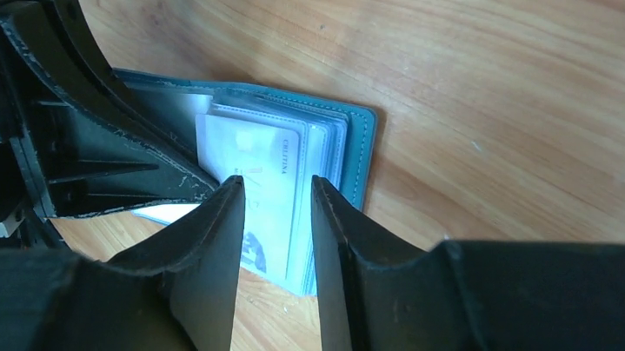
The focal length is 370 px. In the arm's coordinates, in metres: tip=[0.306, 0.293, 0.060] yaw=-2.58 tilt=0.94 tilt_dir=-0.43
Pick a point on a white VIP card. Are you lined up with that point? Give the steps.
White VIP card: pixel (246, 149)
Going straight down, the gripper lands at: (298, 173)
Offset right in the image ≈ -0.026 m
Offset up in the image ≈ 0.009 m
Image right, in the arm's axes = (cos(yaw), sin(yaw)) = (cos(-2.58), sin(-2.58)) = (-0.846, -0.533)
Image up, in the arm's axes = (-sin(yaw), cos(yaw)) = (0.533, -0.846)
Move = offset right · image right + offset up · image up = -0.026 · (-0.846, -0.533) + 0.009 · (0.533, -0.846) = (0.027, 0.006) m
Target = tip + move = (0.306, 0.293) + (0.027, 0.006) = (0.333, 0.299) m
Length of the move = √(0.027² + 0.006²) = 0.028 m
Lined up (within 0.02 m)? 0.028 ≥ 0.02, so no
